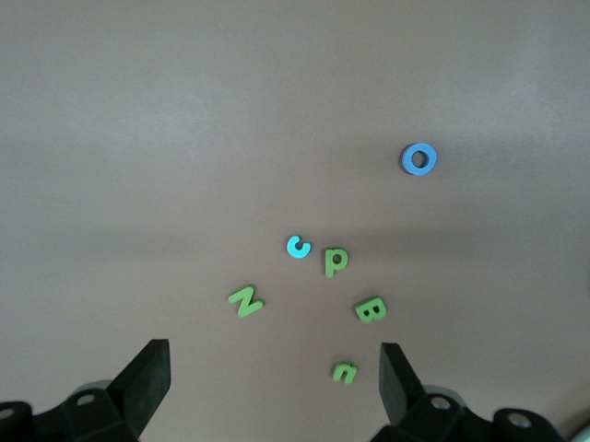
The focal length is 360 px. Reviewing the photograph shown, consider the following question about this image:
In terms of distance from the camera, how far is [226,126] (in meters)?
0.373

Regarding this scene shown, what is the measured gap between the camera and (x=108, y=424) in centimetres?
9.2

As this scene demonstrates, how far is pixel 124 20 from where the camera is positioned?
1.150ft

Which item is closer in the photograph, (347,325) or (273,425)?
(347,325)

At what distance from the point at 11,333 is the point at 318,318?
1.239 ft

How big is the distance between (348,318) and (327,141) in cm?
20.5

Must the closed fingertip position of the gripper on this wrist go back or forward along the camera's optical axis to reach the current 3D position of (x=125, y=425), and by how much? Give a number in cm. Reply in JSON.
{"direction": "back", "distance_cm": 7.7}

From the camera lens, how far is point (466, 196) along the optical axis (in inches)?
15.12

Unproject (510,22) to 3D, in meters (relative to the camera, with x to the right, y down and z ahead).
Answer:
(0.206, -0.196, 0.343)

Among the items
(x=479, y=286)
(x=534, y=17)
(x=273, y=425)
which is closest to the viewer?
(x=534, y=17)

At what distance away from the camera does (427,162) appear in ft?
1.219

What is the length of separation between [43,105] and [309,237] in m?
0.313

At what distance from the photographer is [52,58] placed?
1.183 ft

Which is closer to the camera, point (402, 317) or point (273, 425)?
point (402, 317)

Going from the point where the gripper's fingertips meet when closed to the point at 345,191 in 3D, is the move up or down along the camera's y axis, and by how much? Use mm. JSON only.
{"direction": "up", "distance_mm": 98}

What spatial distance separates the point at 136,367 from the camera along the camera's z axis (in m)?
0.125

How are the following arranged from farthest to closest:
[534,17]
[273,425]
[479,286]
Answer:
[273,425] → [479,286] → [534,17]

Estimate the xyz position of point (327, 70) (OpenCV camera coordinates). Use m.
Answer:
(0.030, -0.155, 0.357)

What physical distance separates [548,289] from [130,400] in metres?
0.450

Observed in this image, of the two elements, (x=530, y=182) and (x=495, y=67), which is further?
(x=530, y=182)

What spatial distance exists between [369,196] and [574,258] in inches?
9.59

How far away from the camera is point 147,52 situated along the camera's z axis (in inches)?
14.07

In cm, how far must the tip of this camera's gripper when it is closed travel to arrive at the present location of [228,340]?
28.9

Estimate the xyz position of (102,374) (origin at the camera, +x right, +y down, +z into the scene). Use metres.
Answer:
(-0.246, 0.189, 0.447)

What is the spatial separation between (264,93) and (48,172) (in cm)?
25.2

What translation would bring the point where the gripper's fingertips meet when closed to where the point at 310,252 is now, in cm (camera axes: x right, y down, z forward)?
(2.4, -3.1, 23.9)

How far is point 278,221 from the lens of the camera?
396 millimetres
